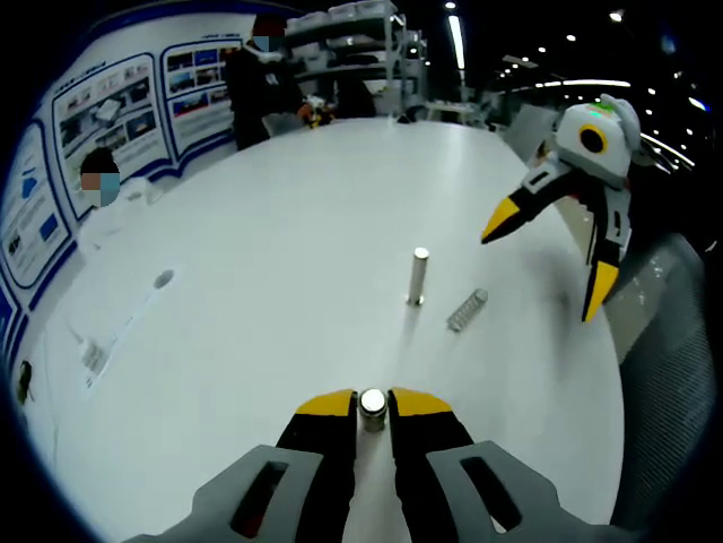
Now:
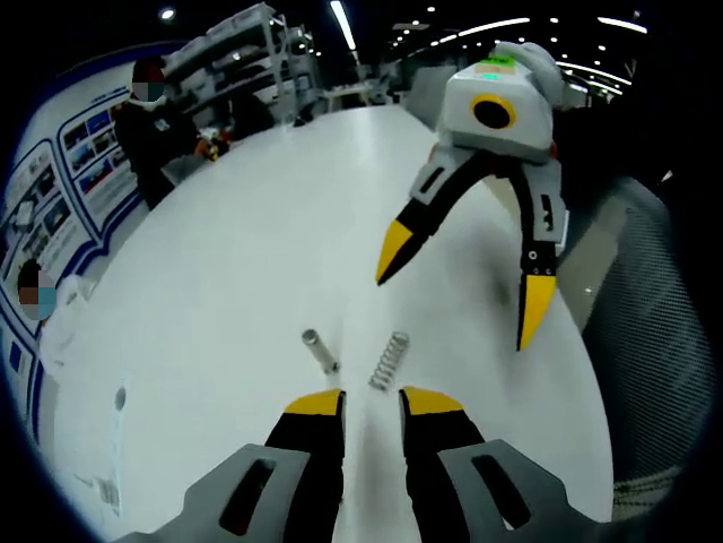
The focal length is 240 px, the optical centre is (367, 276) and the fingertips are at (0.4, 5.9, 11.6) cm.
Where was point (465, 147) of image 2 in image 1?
[567, 163]
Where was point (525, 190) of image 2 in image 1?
[604, 206]
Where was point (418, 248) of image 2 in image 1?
[521, 224]
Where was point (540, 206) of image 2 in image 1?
[613, 218]
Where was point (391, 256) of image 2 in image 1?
[499, 221]
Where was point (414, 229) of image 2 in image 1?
[521, 207]
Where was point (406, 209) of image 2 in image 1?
[516, 193]
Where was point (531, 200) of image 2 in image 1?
[607, 213]
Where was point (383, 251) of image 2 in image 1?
[493, 217]
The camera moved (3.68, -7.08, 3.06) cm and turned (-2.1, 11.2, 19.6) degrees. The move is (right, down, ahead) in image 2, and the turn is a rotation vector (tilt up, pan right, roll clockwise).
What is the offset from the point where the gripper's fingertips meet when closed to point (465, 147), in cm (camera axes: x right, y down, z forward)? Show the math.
Match in image 1: (567, 163)
Lens distortion: too large to triangulate
Depth by eye ~ 14.2 cm
Right of the camera ~ 7.0 cm
Down from the camera ~ -9.2 cm
Offset = (right, down, depth) - fingertips = (7.0, -9.2, 14.2) - (0.4, 5.9, 11.6) = (6.6, -15.1, 2.6) cm
Is that point where the fingertips would close? no
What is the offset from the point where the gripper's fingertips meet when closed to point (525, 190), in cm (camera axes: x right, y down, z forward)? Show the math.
Match in image 1: (604, 206)
Lens distortion: too large to triangulate
Depth by eye ~ 13.2 cm
Right of the camera ~ 11.0 cm
Down from the camera ~ -6.0 cm
Offset = (right, down, depth) - fingertips = (11.0, -6.0, 13.2) - (0.4, 5.9, 11.6) = (10.6, -11.9, 1.6) cm
Is that point where the fingertips would close? no
